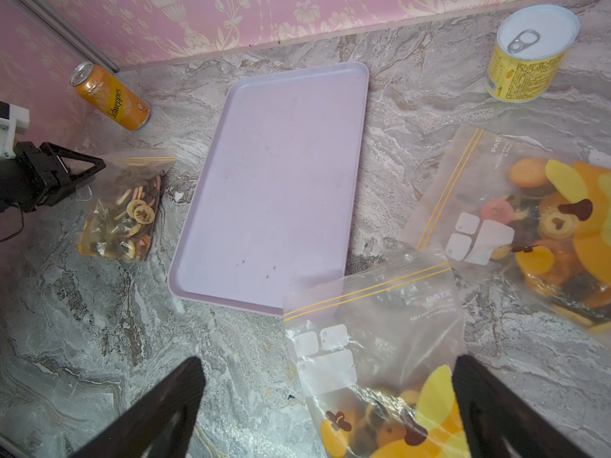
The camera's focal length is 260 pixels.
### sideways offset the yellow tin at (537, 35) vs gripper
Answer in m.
Right: 0.232 m.

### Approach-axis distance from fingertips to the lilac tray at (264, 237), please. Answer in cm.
About 26.0 cm.

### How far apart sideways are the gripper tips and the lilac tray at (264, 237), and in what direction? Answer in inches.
Left: 3.5 in.

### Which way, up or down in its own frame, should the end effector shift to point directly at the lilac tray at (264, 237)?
Down.

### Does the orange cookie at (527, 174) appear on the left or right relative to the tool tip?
Right.

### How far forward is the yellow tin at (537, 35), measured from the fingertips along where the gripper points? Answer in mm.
About 280 mm.

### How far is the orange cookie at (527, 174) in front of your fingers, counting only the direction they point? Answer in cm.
About 21.3 cm.

